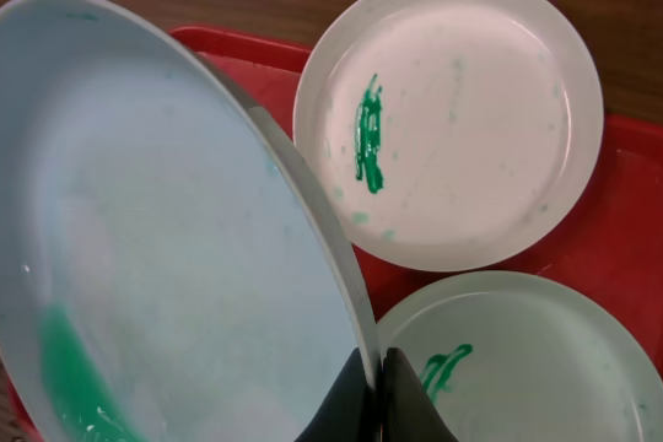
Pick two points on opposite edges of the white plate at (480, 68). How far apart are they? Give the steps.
Physical size: about 18.6 cm
Opposite edges: (295, 135), (600, 135)
Apparent size = 600 - 295 = 305 px
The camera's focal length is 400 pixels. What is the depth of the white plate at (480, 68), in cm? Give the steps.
Distance = focal length * physical size / apparent size = 400 * 18.6 / 305 = 24.4 cm
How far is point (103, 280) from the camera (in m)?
0.15
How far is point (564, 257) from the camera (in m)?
0.25
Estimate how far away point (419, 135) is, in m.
0.27
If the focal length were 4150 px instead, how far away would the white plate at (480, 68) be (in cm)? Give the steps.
Distance = focal length * physical size / apparent size = 4150 * 18.6 / 305 = 253.1 cm
